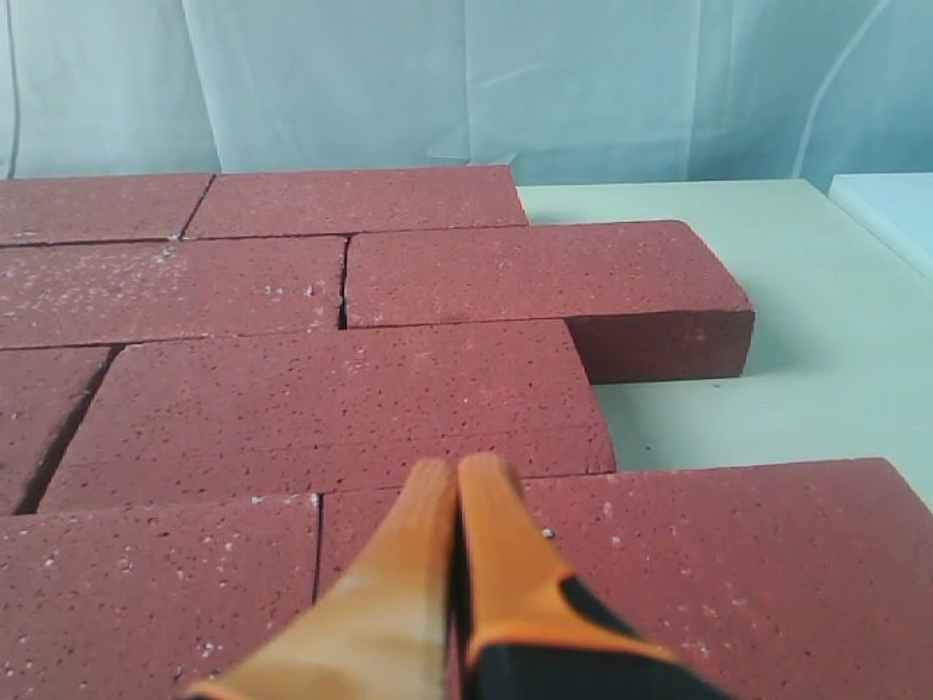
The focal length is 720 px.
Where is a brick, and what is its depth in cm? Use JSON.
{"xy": [656, 312], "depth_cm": 40.6}
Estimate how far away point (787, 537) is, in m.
0.266
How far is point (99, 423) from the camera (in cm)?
32.5
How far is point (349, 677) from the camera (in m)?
0.061
